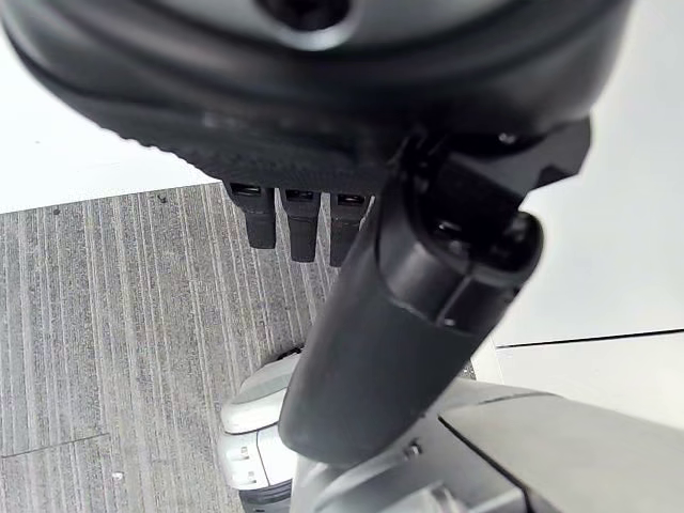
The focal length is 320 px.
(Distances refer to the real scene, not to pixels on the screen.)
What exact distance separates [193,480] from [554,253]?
2.059 feet

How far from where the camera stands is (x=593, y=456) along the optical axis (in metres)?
0.062

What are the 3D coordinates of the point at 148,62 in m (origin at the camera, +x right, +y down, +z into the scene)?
(-0.028, -0.028, 0.044)

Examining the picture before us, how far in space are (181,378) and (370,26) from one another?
0.631 metres

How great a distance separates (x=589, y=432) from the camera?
0.229ft

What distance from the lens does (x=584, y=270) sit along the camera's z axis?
330 millimetres

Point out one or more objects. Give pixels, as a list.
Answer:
- floor [107,321]

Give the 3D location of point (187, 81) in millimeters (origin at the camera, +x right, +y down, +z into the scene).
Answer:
(-24, -26, 46)

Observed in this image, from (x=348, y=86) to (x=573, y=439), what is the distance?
0.080 m

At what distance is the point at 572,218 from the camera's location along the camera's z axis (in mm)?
331

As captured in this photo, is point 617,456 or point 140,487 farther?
point 140,487

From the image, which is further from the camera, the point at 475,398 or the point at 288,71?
the point at 475,398

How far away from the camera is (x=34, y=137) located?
1.584 ft

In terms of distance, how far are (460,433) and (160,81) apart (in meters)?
0.091

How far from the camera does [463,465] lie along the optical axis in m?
0.068

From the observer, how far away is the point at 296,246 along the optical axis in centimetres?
16.5

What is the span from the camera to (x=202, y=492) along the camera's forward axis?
53.0 cm

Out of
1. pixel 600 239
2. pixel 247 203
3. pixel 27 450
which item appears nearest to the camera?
pixel 247 203
